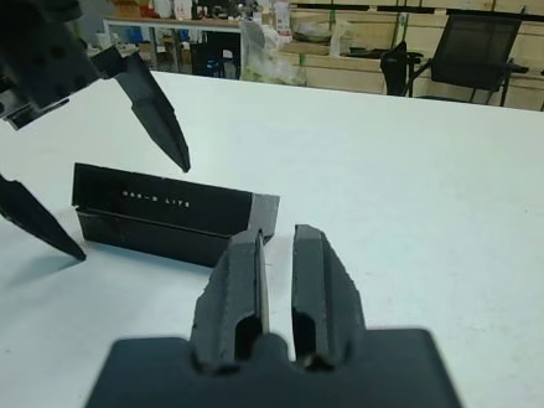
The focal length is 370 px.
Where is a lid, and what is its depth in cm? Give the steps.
Position in the image: (175, 216)
Opposite edges: (157, 222), (165, 179)
Apparent size = √((165 - 157)² + (222 - 179)²) = 44 px
Actual size ≈ 2.5 cm
Depth = focal length · actual size / apparent size = 370 · 2.5 / 44 = 21.0 cm
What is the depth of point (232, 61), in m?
3.108
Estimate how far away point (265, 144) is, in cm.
41.0
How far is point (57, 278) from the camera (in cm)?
20.4
